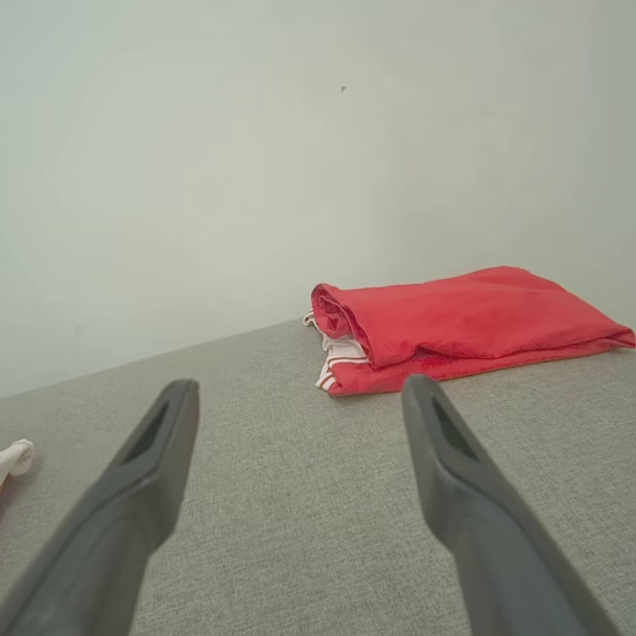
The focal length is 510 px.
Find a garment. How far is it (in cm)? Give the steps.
Position in the image: (473, 323)
Endpoints: (324, 341), (601, 313)
Size in the image = √((601 − 324)² + (341 − 313)²) = 278 px
Real size ≈ 20.6 cm
Depth = focal length × real size ÷ size in the image = 510 × 20.6 ÷ 278 = 37.8 cm
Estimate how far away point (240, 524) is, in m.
0.258
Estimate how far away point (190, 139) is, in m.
0.563
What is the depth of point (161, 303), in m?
0.628
